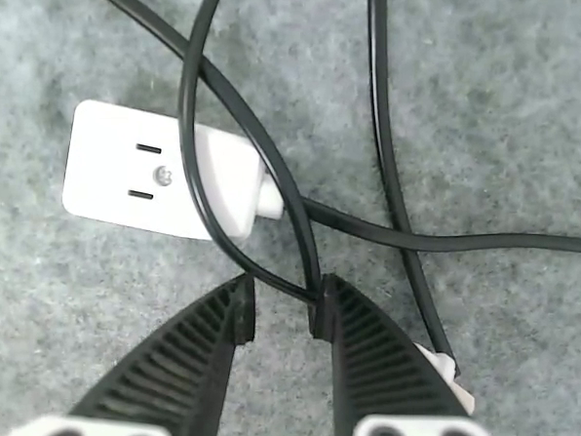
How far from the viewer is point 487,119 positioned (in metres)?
0.135

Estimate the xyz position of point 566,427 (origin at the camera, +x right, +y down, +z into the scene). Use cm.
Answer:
(9.9, 7.5, 15.6)

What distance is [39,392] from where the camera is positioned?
0.466 feet

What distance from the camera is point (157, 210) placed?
114 millimetres

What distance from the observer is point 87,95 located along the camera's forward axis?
0.416ft

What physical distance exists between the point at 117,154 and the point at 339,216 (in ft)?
0.205

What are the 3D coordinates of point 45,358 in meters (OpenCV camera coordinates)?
(-0.078, 0.045, 0.140)

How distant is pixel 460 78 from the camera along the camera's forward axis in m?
0.132

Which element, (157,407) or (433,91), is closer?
(157,407)

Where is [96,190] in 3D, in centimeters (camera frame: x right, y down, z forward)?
(-4.9, -0.7, 11.3)

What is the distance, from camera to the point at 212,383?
0.089 metres

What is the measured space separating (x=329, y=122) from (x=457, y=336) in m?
0.083

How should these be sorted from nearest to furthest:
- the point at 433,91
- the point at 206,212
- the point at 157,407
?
1. the point at 157,407
2. the point at 206,212
3. the point at 433,91

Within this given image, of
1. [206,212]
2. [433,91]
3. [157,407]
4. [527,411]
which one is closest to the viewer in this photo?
[157,407]

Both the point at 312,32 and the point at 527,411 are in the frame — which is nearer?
the point at 312,32

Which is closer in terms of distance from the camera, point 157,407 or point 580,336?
point 157,407

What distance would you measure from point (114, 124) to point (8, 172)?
4.3cm

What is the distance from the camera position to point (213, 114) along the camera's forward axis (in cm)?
13.0

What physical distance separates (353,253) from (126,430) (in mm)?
87

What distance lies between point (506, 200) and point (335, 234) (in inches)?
2.18

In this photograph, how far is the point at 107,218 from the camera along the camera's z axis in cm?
11.4

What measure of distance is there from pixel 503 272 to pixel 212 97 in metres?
0.108

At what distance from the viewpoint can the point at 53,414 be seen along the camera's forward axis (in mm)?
143
